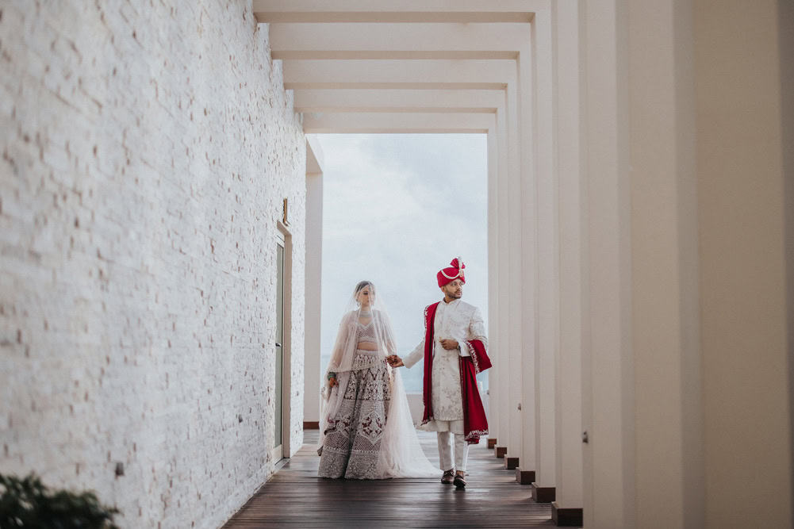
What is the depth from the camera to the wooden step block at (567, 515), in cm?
471.5
